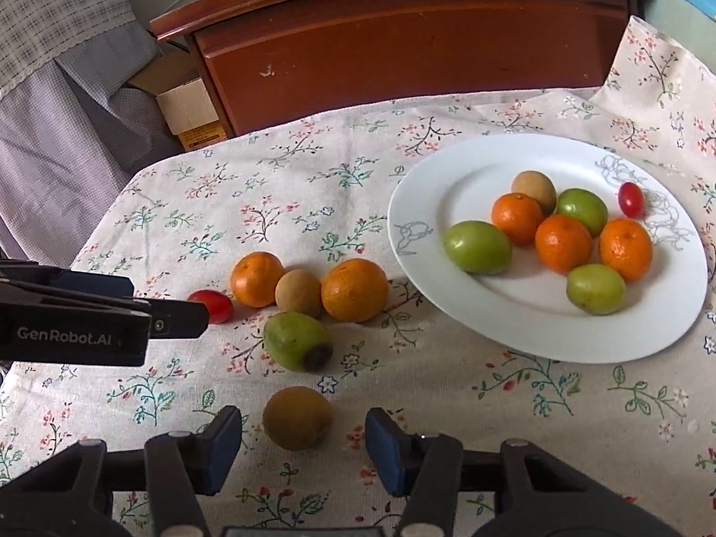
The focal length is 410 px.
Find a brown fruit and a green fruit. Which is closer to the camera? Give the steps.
Brown fruit: pixel (297, 418), depth ~ 16.3 cm
Green fruit: pixel (297, 342), depth ~ 18.7 cm
Comparison: 16.3 < 18.7
Answer: brown fruit
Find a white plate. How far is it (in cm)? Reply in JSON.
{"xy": [427, 192], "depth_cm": 24.7}
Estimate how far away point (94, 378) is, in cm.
24.4
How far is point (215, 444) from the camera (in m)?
0.100
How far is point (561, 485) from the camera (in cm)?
6.6
